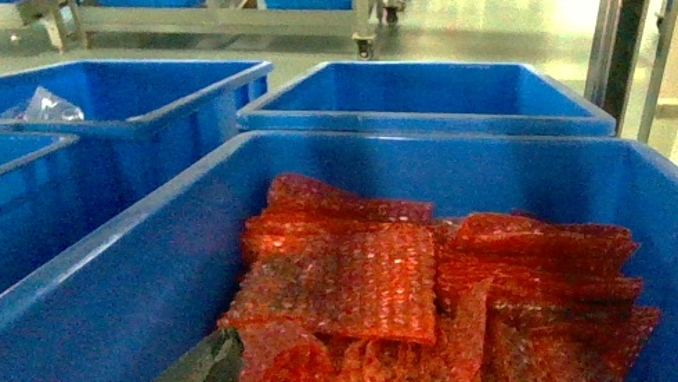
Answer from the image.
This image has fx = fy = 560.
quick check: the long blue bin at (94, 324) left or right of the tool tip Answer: left
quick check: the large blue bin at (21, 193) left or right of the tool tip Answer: left
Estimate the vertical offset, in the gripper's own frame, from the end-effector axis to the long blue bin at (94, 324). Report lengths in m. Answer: down: 0.101
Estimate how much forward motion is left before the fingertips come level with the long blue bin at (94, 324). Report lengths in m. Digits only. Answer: 0.119
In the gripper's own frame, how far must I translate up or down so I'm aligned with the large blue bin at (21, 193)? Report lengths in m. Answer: down: 0.124
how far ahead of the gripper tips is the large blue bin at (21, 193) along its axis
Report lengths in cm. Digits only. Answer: 29.3
